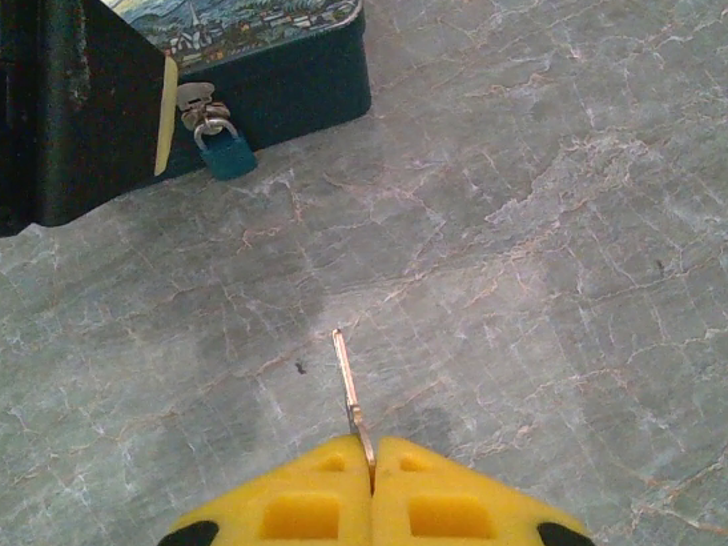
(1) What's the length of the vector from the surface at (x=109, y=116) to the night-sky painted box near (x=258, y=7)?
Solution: Roughly 12.1 cm.
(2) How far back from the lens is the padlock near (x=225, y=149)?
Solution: Roughly 27.0 cm.
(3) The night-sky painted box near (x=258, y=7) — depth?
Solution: Roughly 23.1 cm.
